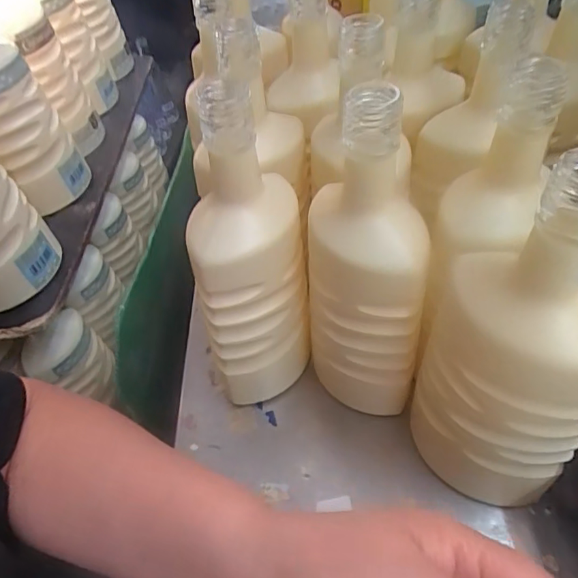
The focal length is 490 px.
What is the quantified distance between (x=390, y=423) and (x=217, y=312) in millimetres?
182

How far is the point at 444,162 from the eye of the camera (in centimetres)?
36.6

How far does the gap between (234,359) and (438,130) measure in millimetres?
240

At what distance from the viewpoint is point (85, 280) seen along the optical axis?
2.130 ft

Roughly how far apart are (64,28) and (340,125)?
0.430 m

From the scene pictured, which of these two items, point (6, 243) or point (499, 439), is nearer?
point (499, 439)

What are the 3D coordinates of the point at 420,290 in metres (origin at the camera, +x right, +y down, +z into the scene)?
(0.080, 0.001, 0.298)

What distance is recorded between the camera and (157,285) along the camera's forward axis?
56.4 centimetres

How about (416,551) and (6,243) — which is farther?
(6,243)

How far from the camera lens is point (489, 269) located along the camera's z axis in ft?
0.852

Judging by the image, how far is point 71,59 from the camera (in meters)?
0.597

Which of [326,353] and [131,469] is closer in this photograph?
[131,469]

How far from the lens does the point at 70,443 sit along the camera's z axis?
29.2 centimetres

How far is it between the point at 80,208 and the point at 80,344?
168 mm

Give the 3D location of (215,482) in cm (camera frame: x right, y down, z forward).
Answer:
(-3.8, 10.1, 25.4)

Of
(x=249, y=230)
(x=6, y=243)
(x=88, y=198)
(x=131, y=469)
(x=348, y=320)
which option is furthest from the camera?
(x=88, y=198)

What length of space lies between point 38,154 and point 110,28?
0.286 meters

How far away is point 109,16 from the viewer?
2.275ft

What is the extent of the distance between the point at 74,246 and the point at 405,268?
0.395m

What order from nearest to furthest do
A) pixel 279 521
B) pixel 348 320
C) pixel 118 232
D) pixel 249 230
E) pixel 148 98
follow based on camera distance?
pixel 279 521 → pixel 249 230 → pixel 348 320 → pixel 118 232 → pixel 148 98

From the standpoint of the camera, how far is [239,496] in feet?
0.796

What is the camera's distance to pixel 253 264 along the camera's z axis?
0.313 m

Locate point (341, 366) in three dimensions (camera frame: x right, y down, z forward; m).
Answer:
(0.040, 0.059, 0.374)
